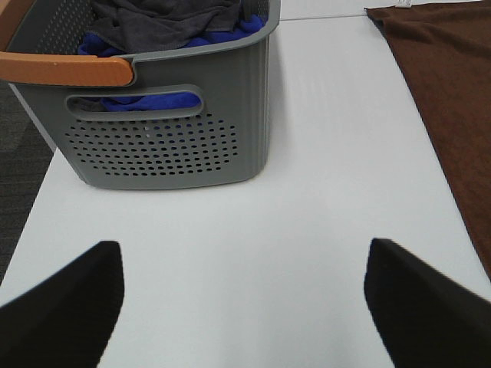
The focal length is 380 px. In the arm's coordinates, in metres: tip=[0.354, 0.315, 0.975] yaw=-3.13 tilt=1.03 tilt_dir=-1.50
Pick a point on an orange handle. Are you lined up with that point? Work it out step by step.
Orange handle: at (65, 70)
Where the gripper would land if lowered vertically: below the picture
Offset right in the picture ~ -0.146 m
Offset up in the picture ~ 0.199 m
Picture right, in the arm's axes = (cos(yaw), sin(yaw)) = (cos(-3.13), sin(-3.13)) = (-1.000, -0.012)
Picture up, in the arm's axes = (-sin(yaw), cos(yaw)) = (0.012, -1.000)
Move = offset right * picture right + offset up * picture up = -0.146 * (-1.000, -0.012) + 0.199 * (0.012, -1.000) = (0.148, -0.197) m
Target = tip + move = (0.354, 0.315) + (0.148, -0.197) = (0.502, 0.118) m
Length of the move = sqrt(0.148**2 + (-0.197)**2) = 0.246 m
Lined up (within 0.02 m)? 0.246 >= 0.02, so no
